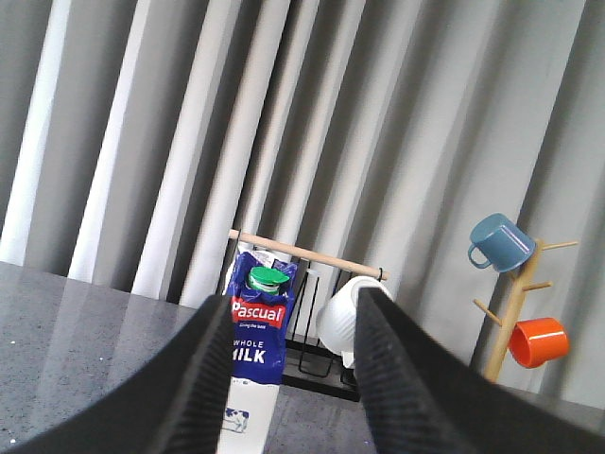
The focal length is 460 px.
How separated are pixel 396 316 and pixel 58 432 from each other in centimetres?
6.5

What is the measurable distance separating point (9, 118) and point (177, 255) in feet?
1.18

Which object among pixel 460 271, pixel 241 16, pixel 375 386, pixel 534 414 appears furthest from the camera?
pixel 460 271

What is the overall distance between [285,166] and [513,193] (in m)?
0.42

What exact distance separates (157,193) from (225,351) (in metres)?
0.78

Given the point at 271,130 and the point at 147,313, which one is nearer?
the point at 147,313

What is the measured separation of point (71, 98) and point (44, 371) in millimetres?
443

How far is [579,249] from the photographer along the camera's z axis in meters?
0.89

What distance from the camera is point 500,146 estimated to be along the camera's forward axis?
2.829 feet

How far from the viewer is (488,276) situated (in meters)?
0.87

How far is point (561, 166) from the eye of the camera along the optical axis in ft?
2.92

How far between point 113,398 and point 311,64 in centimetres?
81.3

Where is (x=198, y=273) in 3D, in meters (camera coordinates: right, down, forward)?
(-0.184, 0.119, 0.816)

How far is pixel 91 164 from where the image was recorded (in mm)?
812

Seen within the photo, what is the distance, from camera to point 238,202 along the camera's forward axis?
826 mm

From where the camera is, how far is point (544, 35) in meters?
0.84

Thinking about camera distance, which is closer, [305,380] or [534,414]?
[534,414]

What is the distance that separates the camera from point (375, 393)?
0.326ft

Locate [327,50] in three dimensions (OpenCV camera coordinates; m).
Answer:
(0.044, -0.277, 0.827)

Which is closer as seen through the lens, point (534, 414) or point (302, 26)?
point (534, 414)

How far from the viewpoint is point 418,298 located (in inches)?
34.55

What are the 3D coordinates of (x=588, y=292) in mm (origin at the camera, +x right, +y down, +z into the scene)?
(541, 164, 885)

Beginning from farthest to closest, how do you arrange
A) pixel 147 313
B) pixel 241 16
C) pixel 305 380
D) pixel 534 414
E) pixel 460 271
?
pixel 460 271, pixel 241 16, pixel 147 313, pixel 305 380, pixel 534 414
